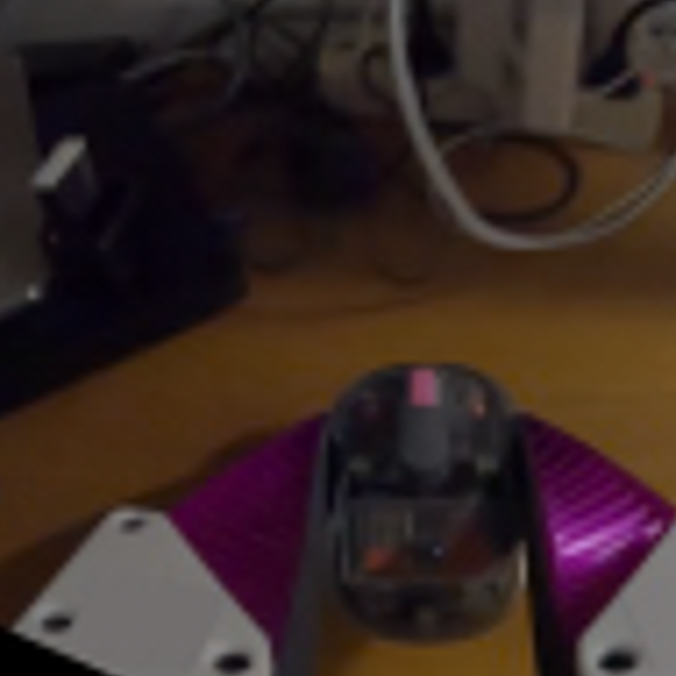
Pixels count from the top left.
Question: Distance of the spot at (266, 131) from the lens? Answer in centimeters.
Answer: Along the camera's viewing axis, the spot at (266, 131) is 41.0 centimeters out.

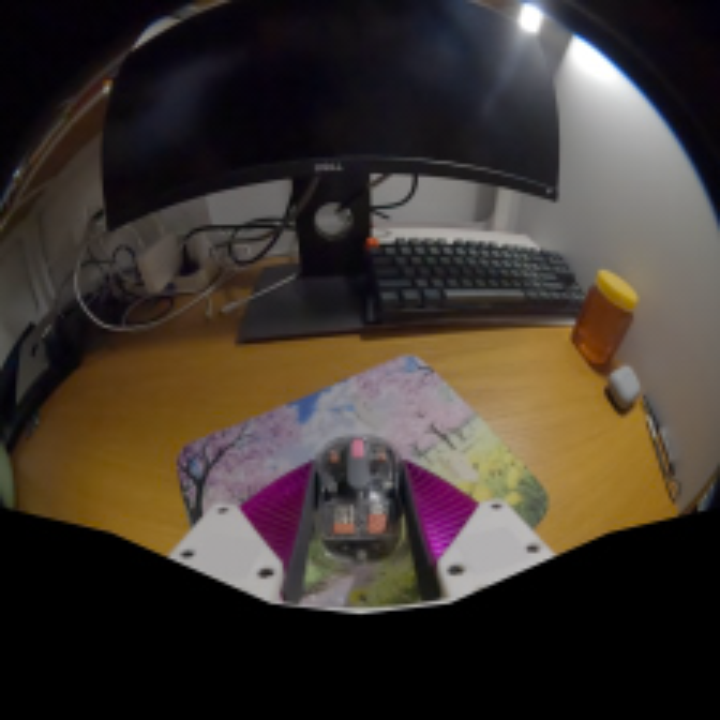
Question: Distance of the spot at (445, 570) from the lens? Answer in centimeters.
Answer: Along the camera's viewing axis, the spot at (445, 570) is 6.2 centimeters out.

